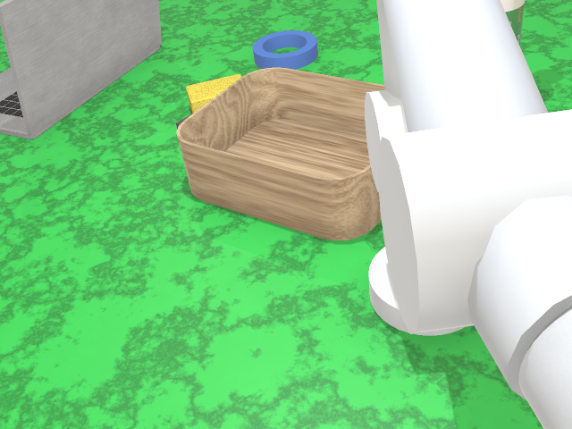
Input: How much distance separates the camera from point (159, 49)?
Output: 121.0 cm.
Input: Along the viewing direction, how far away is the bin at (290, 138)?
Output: 90.1 cm.
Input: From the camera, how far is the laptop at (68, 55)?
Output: 99.3 cm.
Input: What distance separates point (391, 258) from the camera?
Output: 29.8 cm.
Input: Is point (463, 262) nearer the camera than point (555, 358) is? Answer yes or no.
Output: No.
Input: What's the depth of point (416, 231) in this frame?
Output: 23.4 cm.
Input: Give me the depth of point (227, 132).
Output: 88.7 cm.
